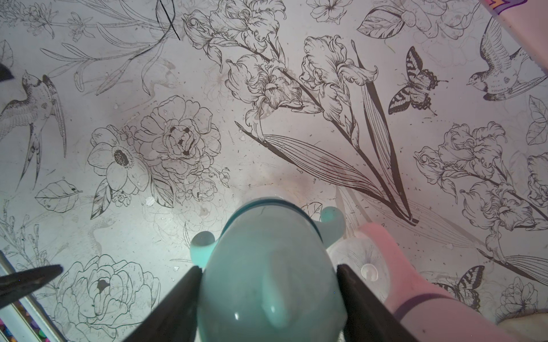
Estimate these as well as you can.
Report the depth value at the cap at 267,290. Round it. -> 0.06 m.
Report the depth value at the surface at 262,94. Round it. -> 0.26 m.
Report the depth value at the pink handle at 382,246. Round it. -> 0.15 m.
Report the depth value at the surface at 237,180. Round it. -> 0.26 m.
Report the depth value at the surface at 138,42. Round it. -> 0.27 m.
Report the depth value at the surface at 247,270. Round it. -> 0.07 m.
